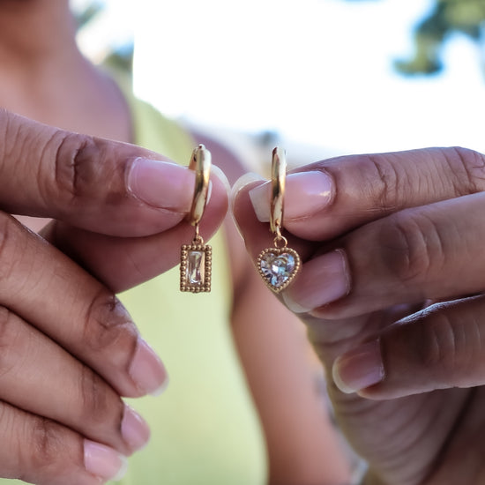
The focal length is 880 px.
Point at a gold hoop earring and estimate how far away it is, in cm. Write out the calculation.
Position in the image: (197, 249)
Edge pixels: (194, 291), (201, 145)
Apparent size = √((201 - 194)² + (291 - 145)²) = 146 px
Physical size ≈ 2.6 cm
Depth = focal length × physical size / apparent size = 880 × 2.6 / 146 = 15.7 cm
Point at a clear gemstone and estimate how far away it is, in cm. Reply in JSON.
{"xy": [195, 267], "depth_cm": 15.6}
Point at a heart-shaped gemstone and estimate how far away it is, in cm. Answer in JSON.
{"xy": [279, 267], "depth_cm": 15.5}
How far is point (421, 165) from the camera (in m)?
0.162
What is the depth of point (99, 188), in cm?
15.2
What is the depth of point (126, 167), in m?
0.151
